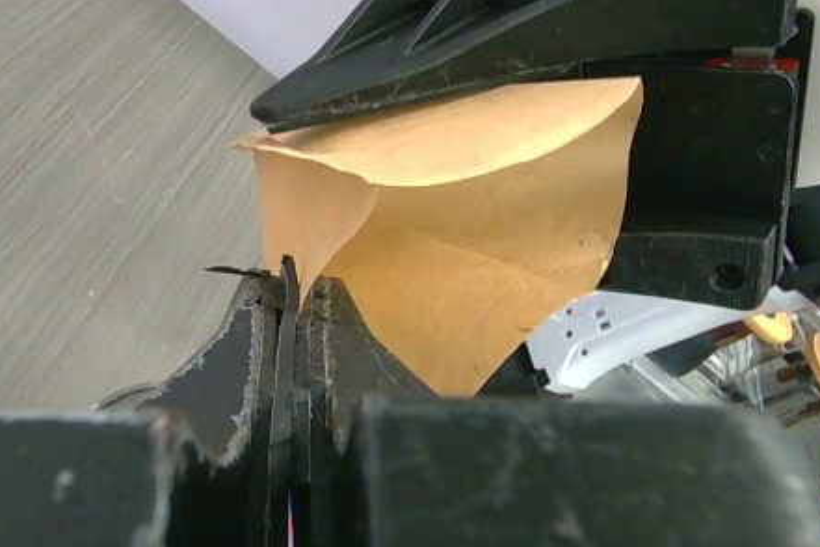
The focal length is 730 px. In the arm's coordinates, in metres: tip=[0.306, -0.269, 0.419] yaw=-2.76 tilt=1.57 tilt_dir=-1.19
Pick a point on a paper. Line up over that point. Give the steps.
Paper: pixel (465, 214)
Spot straight below the gripper: (295, 285)
Gap right in the picture ≈ 0.025 m
Gap up in the picture ≈ 0.012 m
Picture right, in the arm's axes = (cos(yaw), sin(yaw)) = (cos(-2.76), sin(-2.76)) = (-0.928, -0.372)
Picture up, in the arm's axes = (-sin(yaw), cos(yaw)) = (0.372, -0.928)
Move = gap right * picture right + gap up * picture up = 0.025 * (-0.928, -0.372) + 0.012 * (0.372, -0.928) = (-0.019, -0.020) m
Goal = tip + move = (0.306, -0.269) + (-0.019, -0.020) = (0.287, -0.289) m
Length of the move = sqrt((-0.019)^2 + (-0.020)^2) = 0.028 m
Lined up before the move (within 0.02 m)? 0.028 >= 0.02, so no
